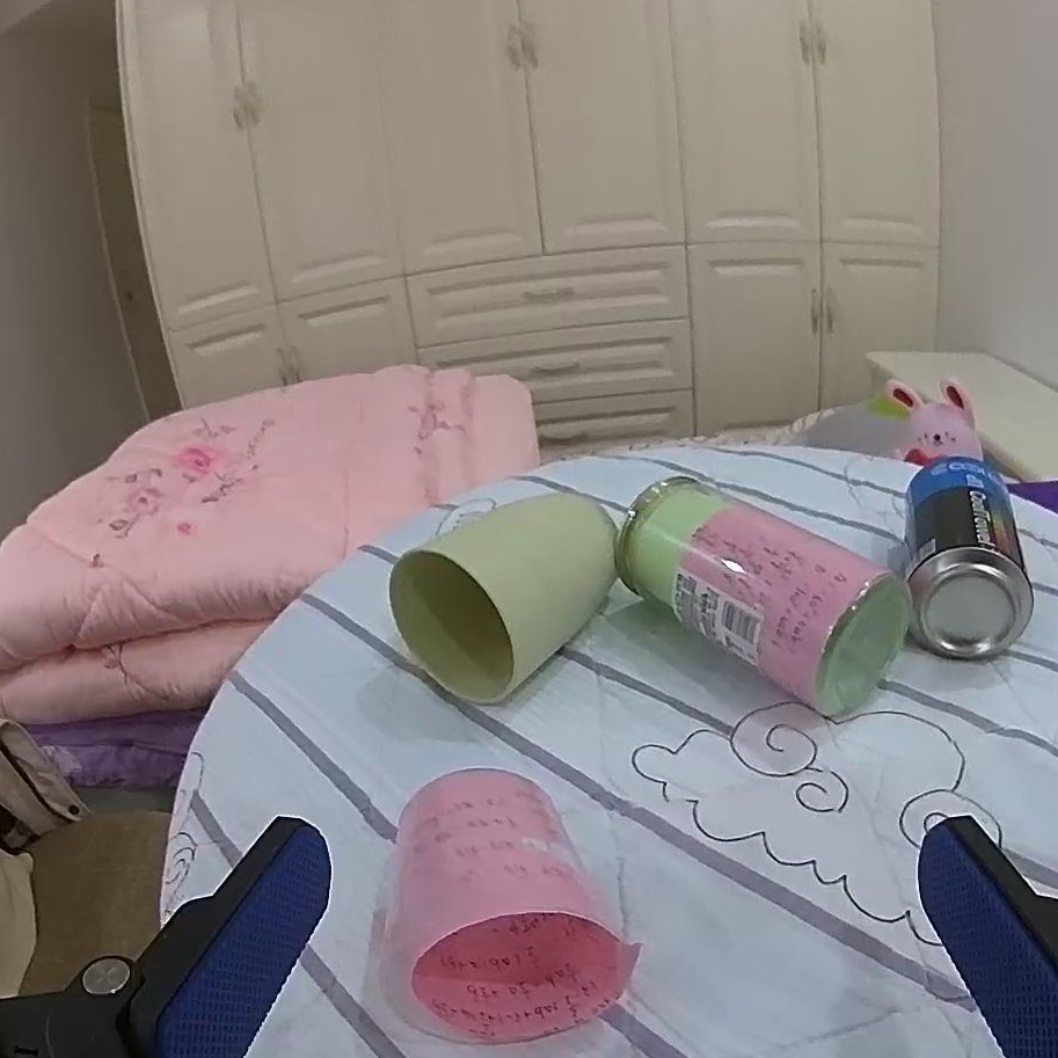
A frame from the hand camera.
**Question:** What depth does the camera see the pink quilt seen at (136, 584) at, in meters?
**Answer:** 0.769 meters

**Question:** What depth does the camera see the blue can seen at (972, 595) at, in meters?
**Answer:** 0.298 meters

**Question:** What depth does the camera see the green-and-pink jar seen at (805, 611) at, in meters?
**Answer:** 0.275 meters

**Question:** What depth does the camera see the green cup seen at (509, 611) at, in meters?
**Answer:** 0.291 meters

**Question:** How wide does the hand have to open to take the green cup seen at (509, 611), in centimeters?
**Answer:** 7.1 centimeters

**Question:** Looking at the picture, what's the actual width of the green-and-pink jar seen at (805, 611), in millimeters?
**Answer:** 61 millimeters

